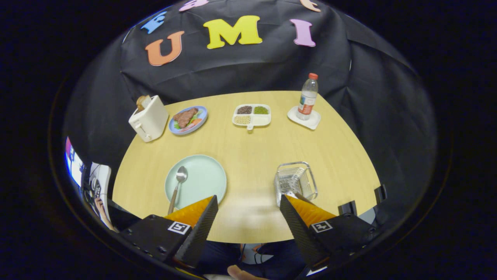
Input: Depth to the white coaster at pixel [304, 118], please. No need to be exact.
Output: About 19 inches
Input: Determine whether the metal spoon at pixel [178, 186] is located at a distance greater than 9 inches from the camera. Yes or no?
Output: Yes
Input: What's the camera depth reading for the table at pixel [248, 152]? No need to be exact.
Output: About 16 inches
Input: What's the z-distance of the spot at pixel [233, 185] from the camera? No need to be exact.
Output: About 13 inches
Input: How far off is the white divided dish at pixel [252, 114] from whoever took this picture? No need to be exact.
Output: About 21 inches
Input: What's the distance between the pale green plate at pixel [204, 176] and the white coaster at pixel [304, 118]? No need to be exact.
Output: About 18 inches
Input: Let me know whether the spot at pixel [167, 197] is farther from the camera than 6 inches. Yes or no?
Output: Yes
